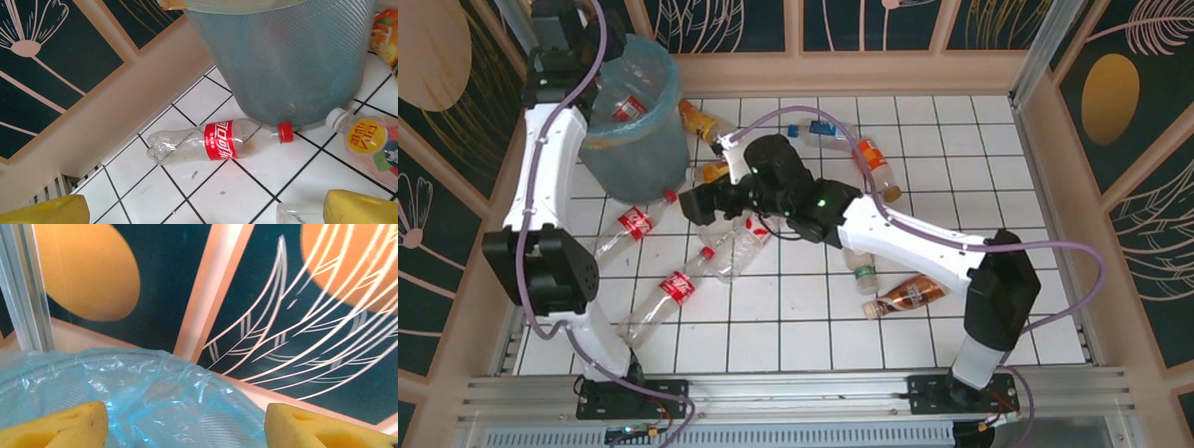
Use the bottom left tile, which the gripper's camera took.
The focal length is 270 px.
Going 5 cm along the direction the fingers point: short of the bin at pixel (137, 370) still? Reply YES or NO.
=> YES.
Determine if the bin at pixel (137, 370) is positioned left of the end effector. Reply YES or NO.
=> YES.
